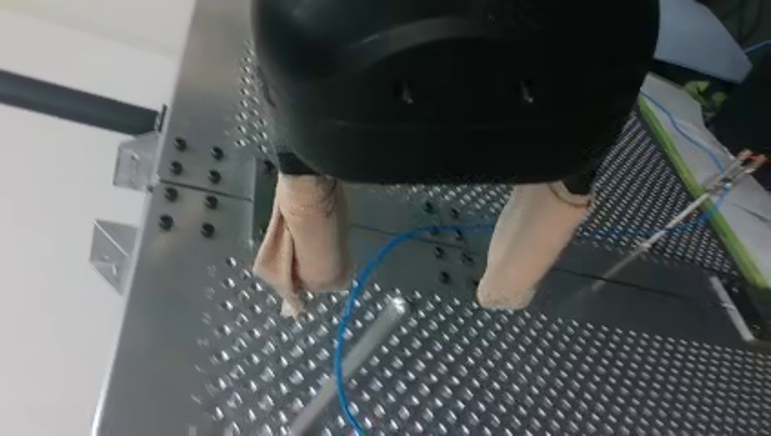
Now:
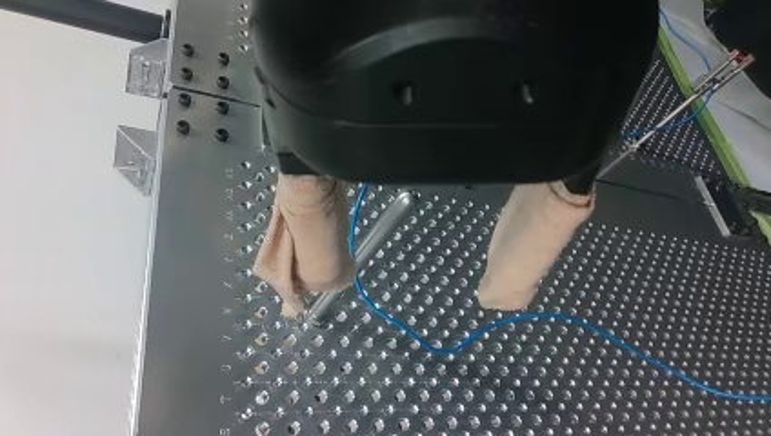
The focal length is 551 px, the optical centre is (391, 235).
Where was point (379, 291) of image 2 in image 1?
[371, 405]
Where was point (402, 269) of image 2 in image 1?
[398, 378]
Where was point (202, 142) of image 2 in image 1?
[185, 237]
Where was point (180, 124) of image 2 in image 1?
[163, 219]
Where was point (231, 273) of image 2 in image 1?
[203, 383]
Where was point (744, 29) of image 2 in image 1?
[744, 131]
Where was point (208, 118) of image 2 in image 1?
[194, 213]
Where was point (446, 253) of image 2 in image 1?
[448, 360]
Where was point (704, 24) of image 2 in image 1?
[704, 127]
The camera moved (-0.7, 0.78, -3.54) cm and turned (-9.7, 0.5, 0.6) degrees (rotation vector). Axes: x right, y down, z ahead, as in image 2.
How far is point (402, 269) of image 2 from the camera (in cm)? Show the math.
In image 1: (398, 378)
Lens distortion: small
With the camera's turn undone = (398, 378) rotated by (9.7, -0.5, -0.6) degrees = (394, 282)
Shift in y = 282 − 269 = 13 px
Pixels from centre = 282 − 235 = 47 px
Depth = (focal length × move down − pixels from centre × move ahead) ÷ shift = (551 × 0.78 − 47 × (-3.54)) ÷ 13 = (429.78 − (-166.38)) ÷ 13 = 596.16 ÷ 13 = 45.9 cm
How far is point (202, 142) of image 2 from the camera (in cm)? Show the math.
In image 1: (185, 237)
Lens distortion: small
With the camera's turn undone = (185, 237) rotated by (9.7, -0.5, -0.6) degrees = (176, 145)
Shift in x = 176 − 202 = -26 px
Pixels from centre = 176 − 391 = -215 px
Depth = (focal length × move right − pixels from centre × move ahead) ÷ shift = (551 × (-0.7) − (-215) × (-3.54)) ÷ (-26) = (-385.7 − 761.1) ÷ (-26) = -1146.8 ÷ (-26) = 44.1 cm
